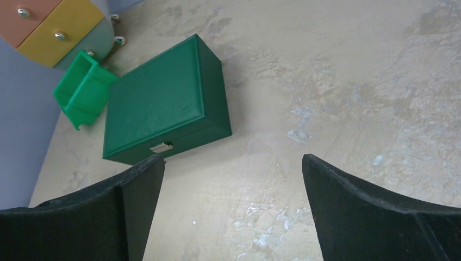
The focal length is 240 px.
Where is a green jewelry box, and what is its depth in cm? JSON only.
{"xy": [167, 116], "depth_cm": 38.1}
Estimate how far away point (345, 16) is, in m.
0.390
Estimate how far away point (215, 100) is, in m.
0.402
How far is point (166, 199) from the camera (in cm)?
44.4
